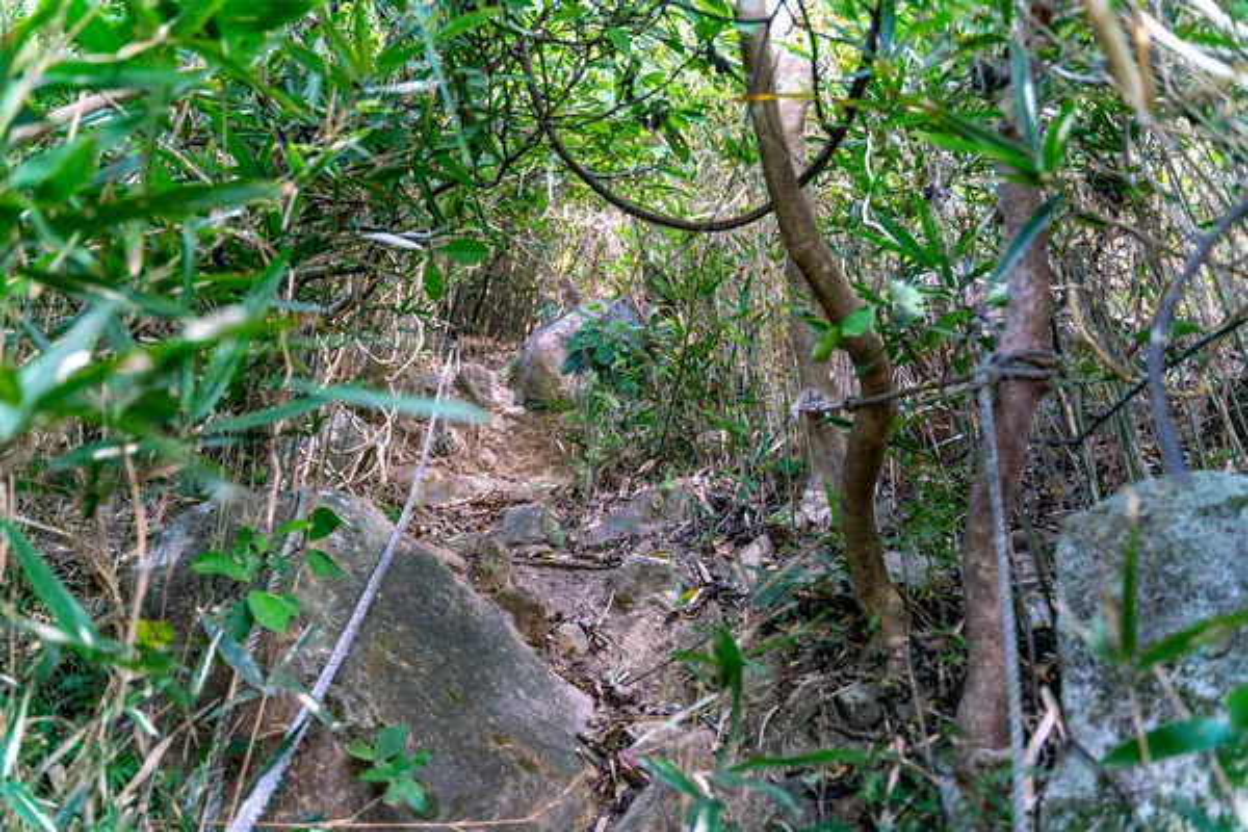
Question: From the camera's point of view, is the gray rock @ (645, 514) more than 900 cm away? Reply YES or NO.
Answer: NO

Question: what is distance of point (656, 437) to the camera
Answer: ~459 cm

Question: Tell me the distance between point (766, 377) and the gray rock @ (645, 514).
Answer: ~70 cm

